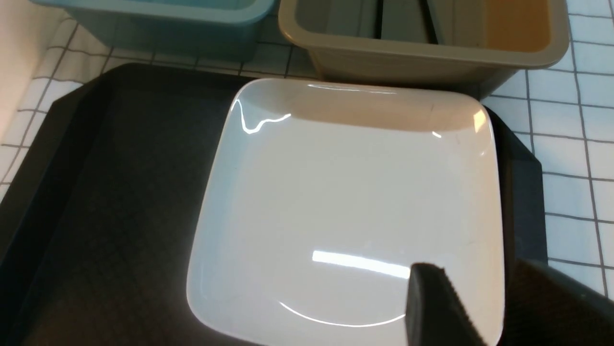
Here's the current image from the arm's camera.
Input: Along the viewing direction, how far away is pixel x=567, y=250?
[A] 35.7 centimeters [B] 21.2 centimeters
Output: [A]
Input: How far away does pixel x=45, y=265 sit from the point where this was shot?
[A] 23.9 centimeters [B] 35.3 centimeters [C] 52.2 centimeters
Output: [B]
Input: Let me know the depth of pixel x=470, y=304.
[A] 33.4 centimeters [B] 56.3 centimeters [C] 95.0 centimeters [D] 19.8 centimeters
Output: [A]
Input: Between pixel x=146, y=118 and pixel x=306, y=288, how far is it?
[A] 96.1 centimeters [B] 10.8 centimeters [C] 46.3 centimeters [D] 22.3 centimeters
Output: [D]
